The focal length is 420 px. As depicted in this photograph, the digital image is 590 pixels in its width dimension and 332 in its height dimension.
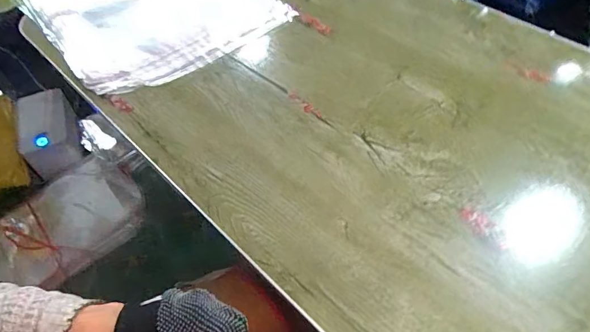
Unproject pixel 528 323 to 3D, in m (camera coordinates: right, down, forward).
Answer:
(0.234, 0.158, 0.432)

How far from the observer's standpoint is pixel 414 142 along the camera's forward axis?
57.3 cm

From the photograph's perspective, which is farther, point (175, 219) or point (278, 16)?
point (175, 219)

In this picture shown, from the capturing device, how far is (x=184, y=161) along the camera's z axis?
1.817 ft

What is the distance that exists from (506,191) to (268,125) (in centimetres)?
31.7

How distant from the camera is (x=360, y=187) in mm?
536

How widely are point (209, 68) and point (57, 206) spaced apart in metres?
0.634

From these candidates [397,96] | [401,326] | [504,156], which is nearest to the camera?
[401,326]

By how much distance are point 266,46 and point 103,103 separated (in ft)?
0.889

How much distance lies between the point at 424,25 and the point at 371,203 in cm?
34.8

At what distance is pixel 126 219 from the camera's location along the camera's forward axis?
1.021 metres

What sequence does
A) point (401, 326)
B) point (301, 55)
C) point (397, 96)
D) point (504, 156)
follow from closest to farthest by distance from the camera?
point (401, 326) < point (504, 156) < point (397, 96) < point (301, 55)

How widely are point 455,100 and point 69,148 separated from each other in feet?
2.996

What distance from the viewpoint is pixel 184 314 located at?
363mm

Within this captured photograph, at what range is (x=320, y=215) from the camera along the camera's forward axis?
51.2 centimetres

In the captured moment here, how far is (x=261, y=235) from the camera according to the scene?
502 millimetres

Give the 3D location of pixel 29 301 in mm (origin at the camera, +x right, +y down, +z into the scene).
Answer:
(-233, 119, 367)

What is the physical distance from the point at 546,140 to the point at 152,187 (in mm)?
856

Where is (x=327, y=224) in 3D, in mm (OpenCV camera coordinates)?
(38, 69, 506)

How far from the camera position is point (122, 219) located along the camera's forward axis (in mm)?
1027

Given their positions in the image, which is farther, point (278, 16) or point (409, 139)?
point (278, 16)

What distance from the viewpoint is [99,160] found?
1.057 m
